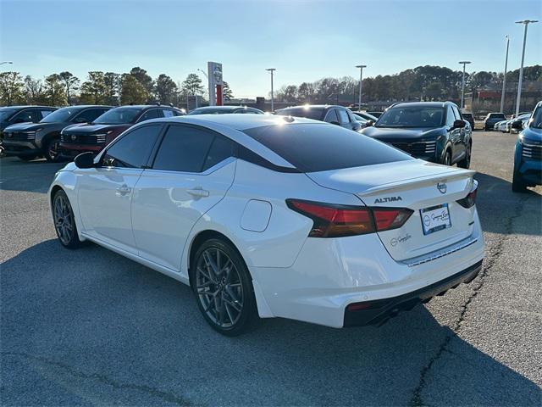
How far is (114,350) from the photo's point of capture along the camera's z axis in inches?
127

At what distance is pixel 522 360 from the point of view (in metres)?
3.02

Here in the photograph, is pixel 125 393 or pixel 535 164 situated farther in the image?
pixel 535 164

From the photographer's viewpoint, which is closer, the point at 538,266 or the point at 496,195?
the point at 538,266

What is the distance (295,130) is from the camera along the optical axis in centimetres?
385

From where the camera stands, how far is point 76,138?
38.5ft

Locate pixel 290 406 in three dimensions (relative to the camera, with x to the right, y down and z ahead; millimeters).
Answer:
(114, 1162, 2598)

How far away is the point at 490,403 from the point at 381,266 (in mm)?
991

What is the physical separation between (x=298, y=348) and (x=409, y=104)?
8.94m

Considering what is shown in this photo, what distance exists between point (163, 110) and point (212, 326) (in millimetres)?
10494

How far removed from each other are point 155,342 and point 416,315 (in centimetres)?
208

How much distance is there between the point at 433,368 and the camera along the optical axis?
297cm

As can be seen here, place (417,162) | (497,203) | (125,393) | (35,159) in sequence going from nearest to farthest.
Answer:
(125,393), (417,162), (497,203), (35,159)

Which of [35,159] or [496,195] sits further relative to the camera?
[35,159]

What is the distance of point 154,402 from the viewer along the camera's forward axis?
2.65m

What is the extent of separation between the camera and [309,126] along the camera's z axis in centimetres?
406

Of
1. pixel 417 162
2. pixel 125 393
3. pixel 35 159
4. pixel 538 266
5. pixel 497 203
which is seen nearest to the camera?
pixel 125 393

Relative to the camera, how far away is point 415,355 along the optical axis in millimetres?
3127

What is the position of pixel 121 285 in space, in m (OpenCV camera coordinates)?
(-1.45, 0.79, 4.39)

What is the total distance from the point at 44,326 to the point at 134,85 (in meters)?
55.6

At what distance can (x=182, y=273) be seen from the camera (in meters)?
3.71

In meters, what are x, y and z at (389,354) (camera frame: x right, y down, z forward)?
(0.82, 1.04, 3.15)

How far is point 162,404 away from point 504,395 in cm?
201
